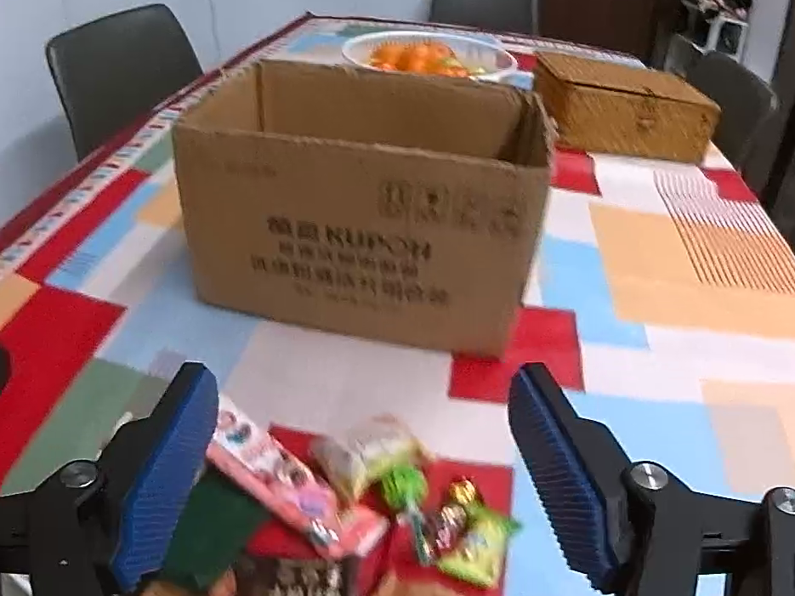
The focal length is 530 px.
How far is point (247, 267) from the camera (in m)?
0.349
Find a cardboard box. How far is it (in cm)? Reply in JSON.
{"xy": [348, 200], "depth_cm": 29.8}
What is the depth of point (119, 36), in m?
0.925
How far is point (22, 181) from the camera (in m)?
1.015
